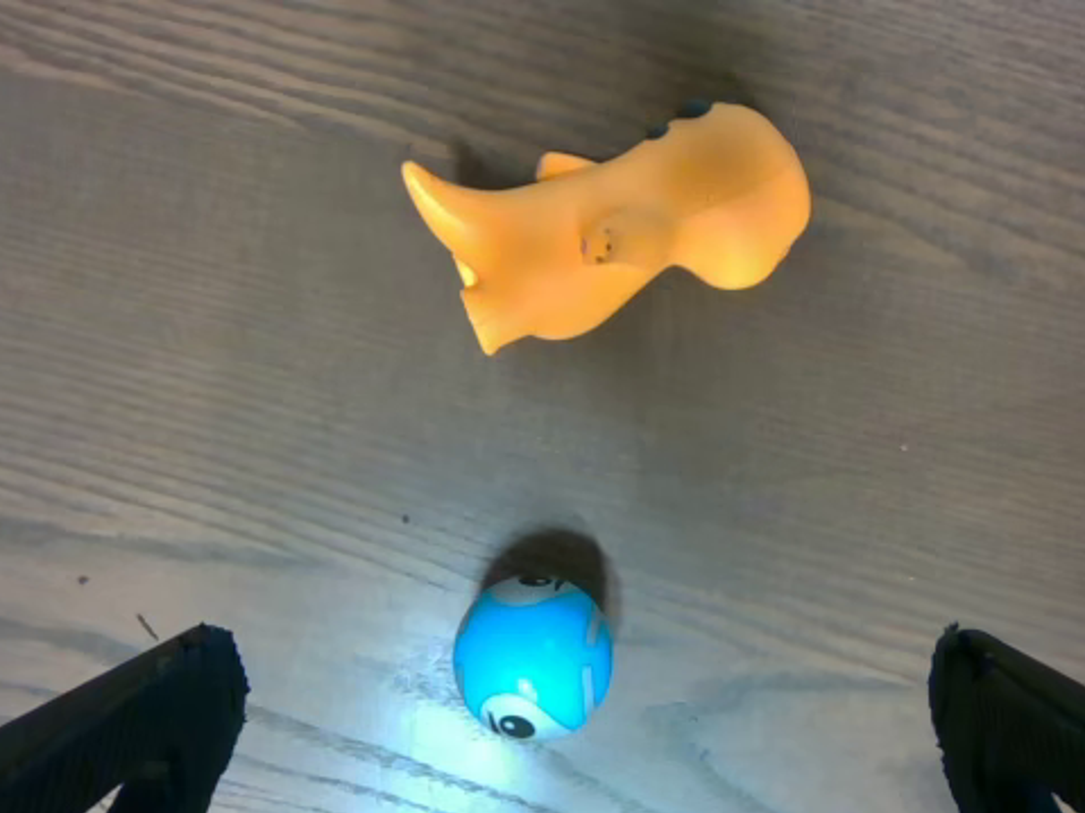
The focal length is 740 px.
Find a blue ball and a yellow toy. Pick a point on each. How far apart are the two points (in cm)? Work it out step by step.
Blue ball: at (535, 642), depth ≈ 25.2 cm
Yellow toy: at (696, 204), depth ≈ 26.0 cm
Offset across the image ≈ 16.2 cm
Depth offset = 26.0 - 25.2 = 0.8 cm
Straight-line distance = sqrt(offset across the image^2 + depth offset^2) = sqrt(16.2^2 + 0.8^2) = 16.2 cm
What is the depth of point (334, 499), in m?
0.309
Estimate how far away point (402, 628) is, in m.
0.307
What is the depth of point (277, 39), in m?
0.321
